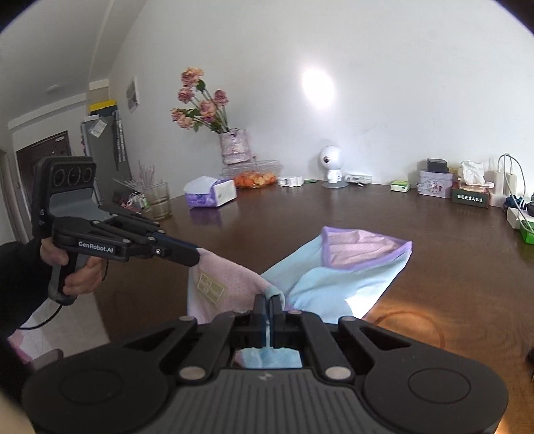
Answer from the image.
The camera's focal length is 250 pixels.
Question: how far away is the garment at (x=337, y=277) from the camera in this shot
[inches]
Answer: 11.3 in

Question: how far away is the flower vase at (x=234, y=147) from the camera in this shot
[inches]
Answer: 40.4 in

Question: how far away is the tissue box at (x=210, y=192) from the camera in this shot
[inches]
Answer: 28.3 in

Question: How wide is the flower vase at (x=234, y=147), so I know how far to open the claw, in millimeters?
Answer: 128 mm

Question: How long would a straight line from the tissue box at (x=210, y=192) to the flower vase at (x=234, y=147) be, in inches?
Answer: 16.0 in

